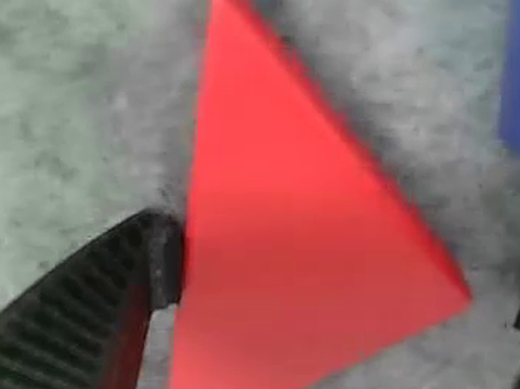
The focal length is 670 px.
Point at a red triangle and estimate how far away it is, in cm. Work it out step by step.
Location: (287, 224)
Edge pixels: (186, 212), (439, 239)
Size in the image = sqrt((439 - 186)**2 + (239 - 212)**2) = 254 px
True size ~ 4.6 cm
Depth = focal length * true size / size in the image = 670 * 4.6 / 254 = 12.1 cm
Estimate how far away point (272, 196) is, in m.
0.108
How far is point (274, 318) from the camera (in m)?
0.120
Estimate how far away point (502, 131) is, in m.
0.110
